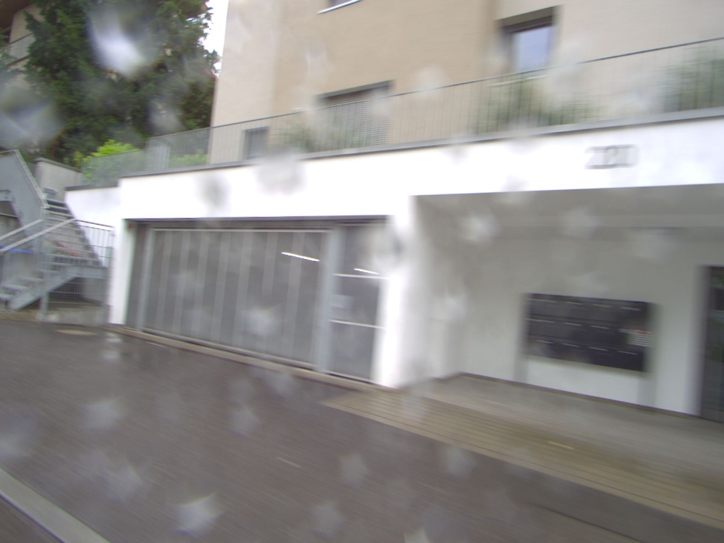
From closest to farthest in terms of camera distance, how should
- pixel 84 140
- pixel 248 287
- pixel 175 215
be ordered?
pixel 248 287 < pixel 175 215 < pixel 84 140

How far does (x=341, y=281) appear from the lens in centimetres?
689

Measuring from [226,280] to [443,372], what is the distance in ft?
13.9

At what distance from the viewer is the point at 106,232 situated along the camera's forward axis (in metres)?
10.8

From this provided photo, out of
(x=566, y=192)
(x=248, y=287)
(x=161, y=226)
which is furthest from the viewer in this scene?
(x=161, y=226)

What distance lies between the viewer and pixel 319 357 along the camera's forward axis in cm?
694

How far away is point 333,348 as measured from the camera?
22.5 feet

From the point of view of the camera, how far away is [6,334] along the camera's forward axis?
681 centimetres

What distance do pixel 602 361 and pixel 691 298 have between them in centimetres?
148

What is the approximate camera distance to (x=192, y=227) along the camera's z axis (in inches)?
351

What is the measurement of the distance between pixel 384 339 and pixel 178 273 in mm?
5059

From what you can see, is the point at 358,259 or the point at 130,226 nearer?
the point at 358,259

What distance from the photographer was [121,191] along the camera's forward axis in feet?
32.1

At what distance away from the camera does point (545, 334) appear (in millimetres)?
7399

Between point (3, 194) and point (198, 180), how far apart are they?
22.3 ft

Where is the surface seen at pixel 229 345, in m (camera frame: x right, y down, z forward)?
(-2.42, 1.29, 7.99)

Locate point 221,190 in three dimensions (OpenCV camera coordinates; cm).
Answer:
(-257, -143, 809)

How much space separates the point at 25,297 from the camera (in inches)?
328

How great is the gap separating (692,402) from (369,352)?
464 centimetres

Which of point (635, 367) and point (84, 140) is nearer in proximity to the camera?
point (635, 367)

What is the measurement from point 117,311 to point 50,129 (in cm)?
935

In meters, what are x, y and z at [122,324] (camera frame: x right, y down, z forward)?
(-5.40, 1.15, 9.78)

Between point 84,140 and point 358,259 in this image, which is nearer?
point 358,259
